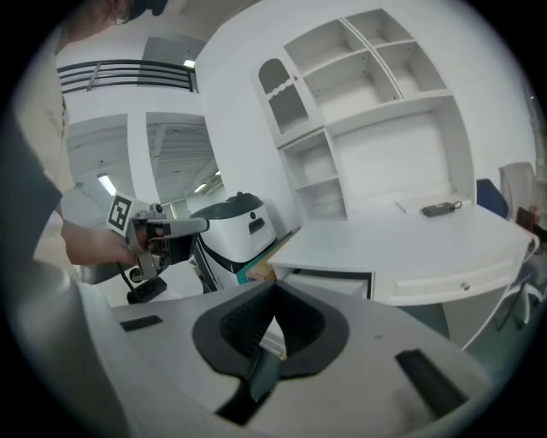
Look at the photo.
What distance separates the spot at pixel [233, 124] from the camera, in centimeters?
The spot at pixel [233, 124] sits about 117 centimeters away.

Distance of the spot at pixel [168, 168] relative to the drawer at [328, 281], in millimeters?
My estimate is 4110 millimeters.

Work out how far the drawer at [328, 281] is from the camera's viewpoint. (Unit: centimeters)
That's 46 centimeters.

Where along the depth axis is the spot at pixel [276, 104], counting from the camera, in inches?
Roughly 24 inches.

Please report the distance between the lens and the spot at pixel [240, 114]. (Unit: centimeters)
Somewhere near 107 centimeters.

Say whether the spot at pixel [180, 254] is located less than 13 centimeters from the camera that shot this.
nope

